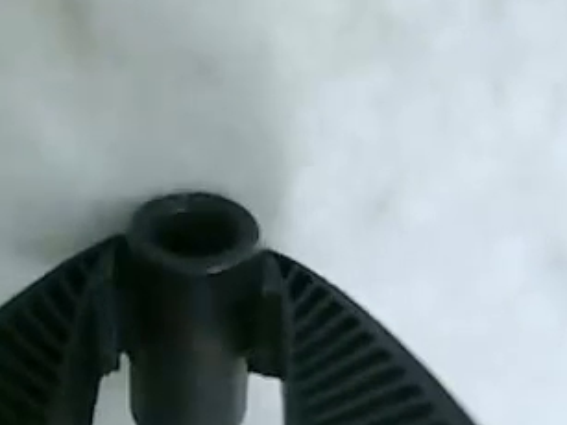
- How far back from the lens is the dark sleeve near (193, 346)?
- 12cm
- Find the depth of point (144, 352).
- 12cm
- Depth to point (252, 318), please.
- 12cm
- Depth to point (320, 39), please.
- 10cm
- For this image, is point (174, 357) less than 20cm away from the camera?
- yes
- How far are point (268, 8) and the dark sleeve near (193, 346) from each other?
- 5cm
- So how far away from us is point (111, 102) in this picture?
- 11cm
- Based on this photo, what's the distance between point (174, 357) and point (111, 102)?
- 4cm
